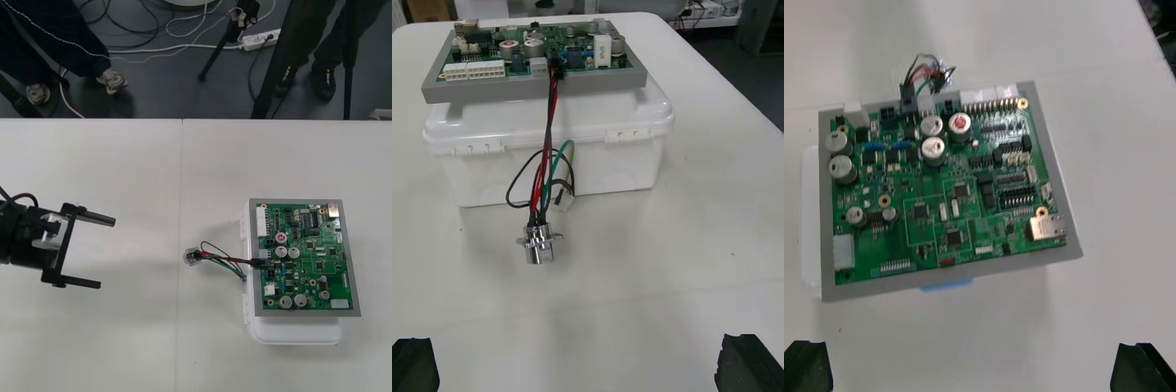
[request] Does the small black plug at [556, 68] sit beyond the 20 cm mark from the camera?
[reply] Yep.
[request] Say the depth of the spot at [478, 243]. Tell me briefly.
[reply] Somewhere near 32.8 cm.
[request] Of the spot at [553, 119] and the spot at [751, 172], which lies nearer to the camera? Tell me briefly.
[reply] The spot at [553, 119] sits closer.
